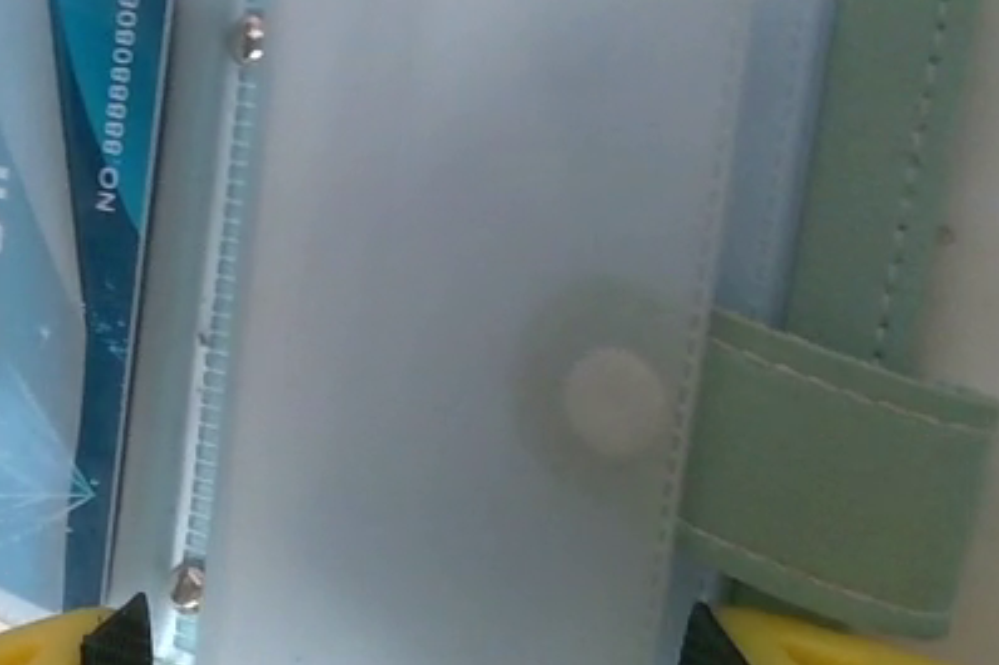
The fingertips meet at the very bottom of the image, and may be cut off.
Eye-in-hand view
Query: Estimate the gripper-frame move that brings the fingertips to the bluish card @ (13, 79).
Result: Move the gripper 2.0 inches to the left, 1.6 inches up and 2.2 inches forward.
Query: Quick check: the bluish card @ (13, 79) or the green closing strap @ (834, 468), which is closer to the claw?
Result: Should be the green closing strap.
